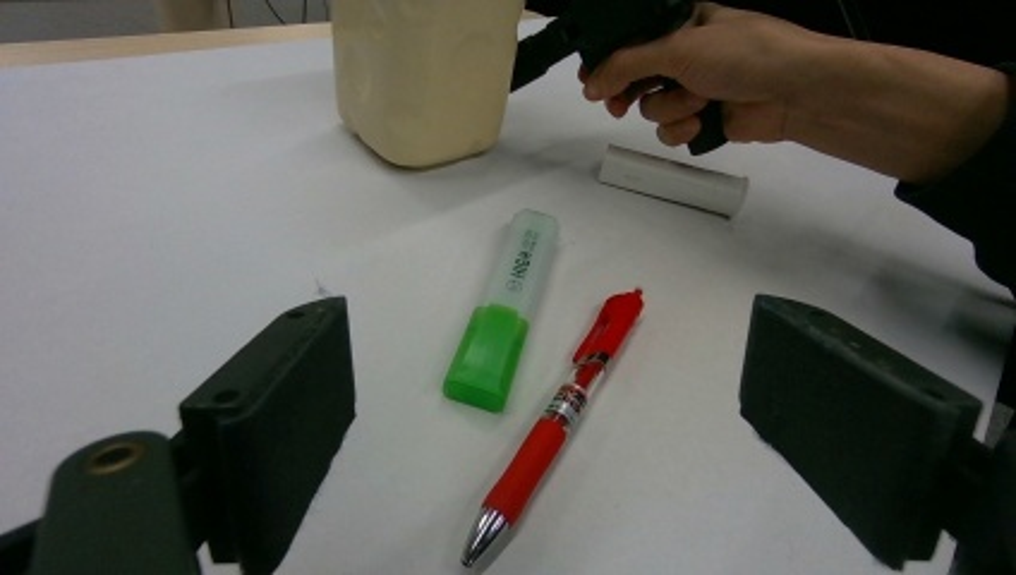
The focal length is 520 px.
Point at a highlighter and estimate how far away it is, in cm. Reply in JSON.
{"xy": [485, 362], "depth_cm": 19.4}
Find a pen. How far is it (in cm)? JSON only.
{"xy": [513, 489], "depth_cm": 16.2}
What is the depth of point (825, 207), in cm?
37.1
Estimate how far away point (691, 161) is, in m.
0.39
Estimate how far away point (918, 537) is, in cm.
6.7
